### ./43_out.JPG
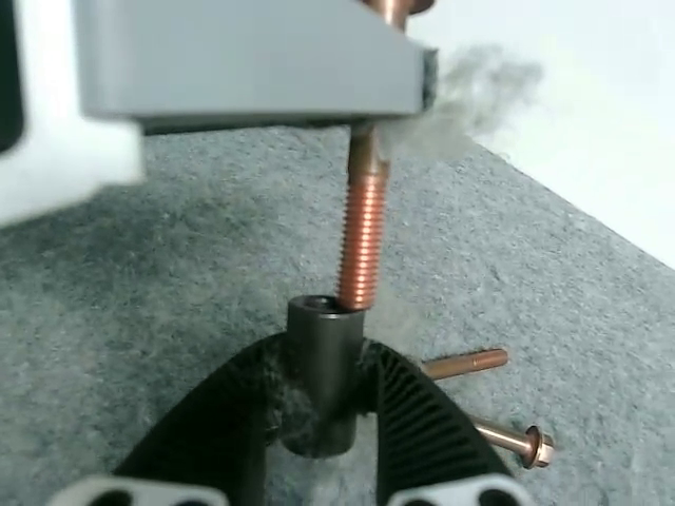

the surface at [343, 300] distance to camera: 11.4 cm
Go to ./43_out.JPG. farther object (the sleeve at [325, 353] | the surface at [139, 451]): the sleeve at [325, 353]
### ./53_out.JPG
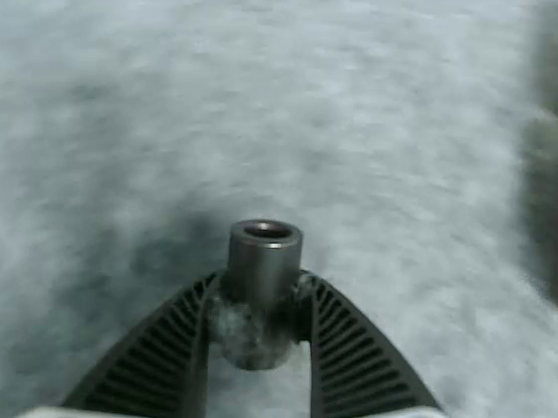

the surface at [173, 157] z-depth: 19.0 cm
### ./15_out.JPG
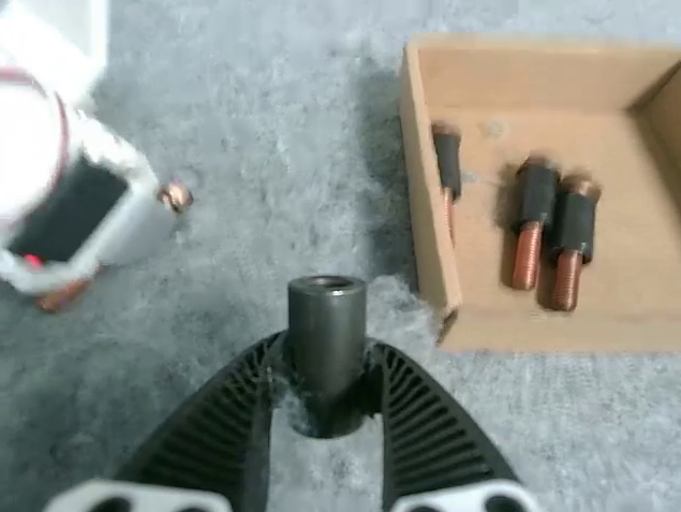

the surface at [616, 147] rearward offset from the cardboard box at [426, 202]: 7.8 cm
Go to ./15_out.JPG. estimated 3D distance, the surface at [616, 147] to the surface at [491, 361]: 16.2 cm
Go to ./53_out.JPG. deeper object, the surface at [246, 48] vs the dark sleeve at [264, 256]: the surface at [246, 48]
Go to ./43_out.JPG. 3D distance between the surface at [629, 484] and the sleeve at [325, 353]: 21.7 cm
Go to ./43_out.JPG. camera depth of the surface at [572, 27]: 41.0 cm
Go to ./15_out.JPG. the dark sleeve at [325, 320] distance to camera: 10.8 cm
